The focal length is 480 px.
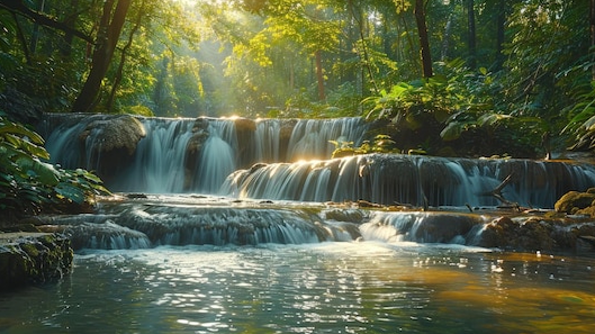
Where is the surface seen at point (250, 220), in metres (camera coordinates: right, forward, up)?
(-0.73, 7.55, -0.84)

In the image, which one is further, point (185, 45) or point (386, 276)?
point (185, 45)

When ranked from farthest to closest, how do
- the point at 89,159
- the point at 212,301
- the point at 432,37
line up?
the point at 432,37 → the point at 89,159 → the point at 212,301

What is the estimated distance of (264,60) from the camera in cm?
2192

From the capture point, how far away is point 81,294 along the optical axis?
3866 millimetres

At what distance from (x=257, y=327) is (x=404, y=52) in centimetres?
2765

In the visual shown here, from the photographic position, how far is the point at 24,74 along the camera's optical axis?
47.3 ft

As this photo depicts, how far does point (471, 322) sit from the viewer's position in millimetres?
3058

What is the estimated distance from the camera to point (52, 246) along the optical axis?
453cm

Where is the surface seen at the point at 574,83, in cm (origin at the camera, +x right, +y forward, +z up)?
(842, 1453, 253)

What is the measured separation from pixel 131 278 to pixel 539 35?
1646 centimetres

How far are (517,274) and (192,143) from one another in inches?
545

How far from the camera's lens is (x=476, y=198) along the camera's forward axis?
35.9 feet

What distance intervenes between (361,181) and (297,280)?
22.9 ft

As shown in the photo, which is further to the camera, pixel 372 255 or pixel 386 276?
pixel 372 255

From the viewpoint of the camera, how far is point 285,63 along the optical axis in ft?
137

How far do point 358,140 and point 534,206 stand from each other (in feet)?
22.3

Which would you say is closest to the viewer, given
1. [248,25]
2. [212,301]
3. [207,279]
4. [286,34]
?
[212,301]

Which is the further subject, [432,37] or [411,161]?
[432,37]

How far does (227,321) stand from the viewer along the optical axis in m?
3.09

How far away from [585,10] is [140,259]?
16.3 metres

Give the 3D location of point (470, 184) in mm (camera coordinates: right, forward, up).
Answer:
(4009, 11092, -416)

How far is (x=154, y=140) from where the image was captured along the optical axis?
17.2m
